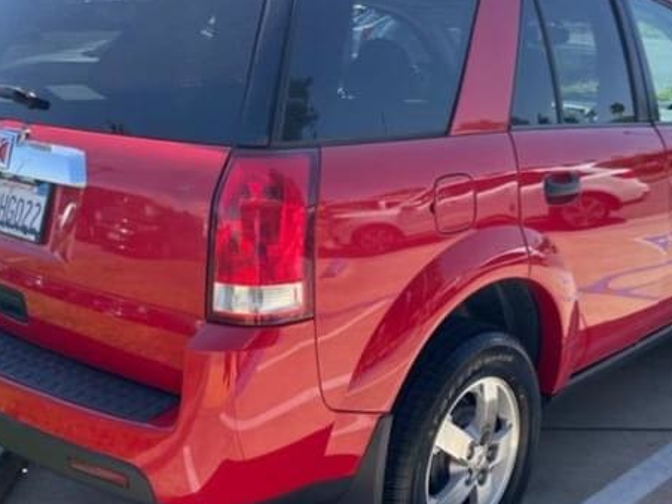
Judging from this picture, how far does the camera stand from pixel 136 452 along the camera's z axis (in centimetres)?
222

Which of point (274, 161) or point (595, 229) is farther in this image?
point (595, 229)

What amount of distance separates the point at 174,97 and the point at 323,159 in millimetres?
421

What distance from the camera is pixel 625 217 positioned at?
3.35 metres

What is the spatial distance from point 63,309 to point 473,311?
1.30 metres

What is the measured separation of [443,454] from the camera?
2.86 metres

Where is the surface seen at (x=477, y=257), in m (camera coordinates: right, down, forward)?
(0.40, 0.02, 2.60)

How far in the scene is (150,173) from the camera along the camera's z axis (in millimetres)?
2240

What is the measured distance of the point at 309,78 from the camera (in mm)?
2278

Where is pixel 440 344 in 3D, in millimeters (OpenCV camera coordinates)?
(305, 268, 2680)

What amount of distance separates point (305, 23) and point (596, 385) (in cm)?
287

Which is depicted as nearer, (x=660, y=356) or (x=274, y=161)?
(x=274, y=161)

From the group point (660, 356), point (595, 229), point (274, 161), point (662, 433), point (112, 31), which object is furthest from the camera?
point (660, 356)

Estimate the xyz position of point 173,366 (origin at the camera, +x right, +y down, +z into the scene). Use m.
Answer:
(-0.40, 0.28, 2.29)

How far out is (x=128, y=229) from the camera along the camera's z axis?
2.29 meters

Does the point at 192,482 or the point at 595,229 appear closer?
the point at 192,482

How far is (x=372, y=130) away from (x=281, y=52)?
33 centimetres

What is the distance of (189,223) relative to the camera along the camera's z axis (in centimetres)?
218

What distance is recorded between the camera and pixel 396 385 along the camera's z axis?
96.9 inches

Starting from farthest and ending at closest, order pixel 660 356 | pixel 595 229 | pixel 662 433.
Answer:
1. pixel 660 356
2. pixel 662 433
3. pixel 595 229

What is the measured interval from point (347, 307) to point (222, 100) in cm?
59

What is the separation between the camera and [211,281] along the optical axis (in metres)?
2.17

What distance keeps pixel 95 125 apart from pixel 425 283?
96 centimetres
